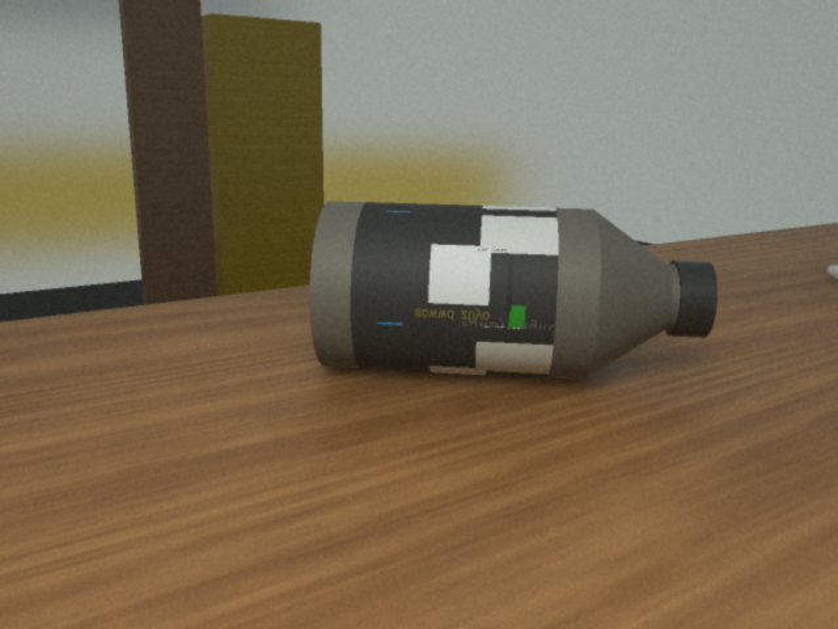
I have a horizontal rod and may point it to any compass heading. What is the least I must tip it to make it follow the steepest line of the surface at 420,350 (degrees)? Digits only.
59

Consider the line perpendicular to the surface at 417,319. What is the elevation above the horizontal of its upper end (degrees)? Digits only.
6

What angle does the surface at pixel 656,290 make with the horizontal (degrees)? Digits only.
72

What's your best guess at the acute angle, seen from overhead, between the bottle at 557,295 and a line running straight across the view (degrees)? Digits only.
6

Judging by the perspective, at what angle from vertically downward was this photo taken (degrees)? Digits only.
75

